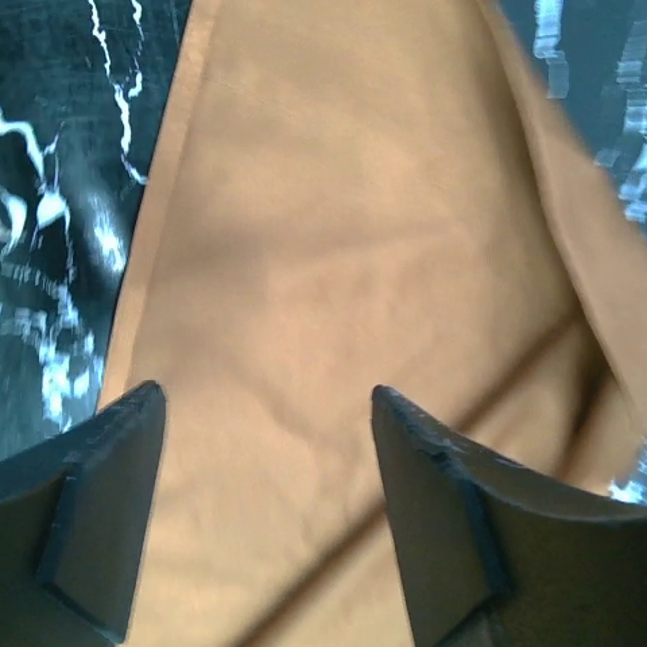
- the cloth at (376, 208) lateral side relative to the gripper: right
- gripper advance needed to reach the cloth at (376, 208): 9.2 centimetres
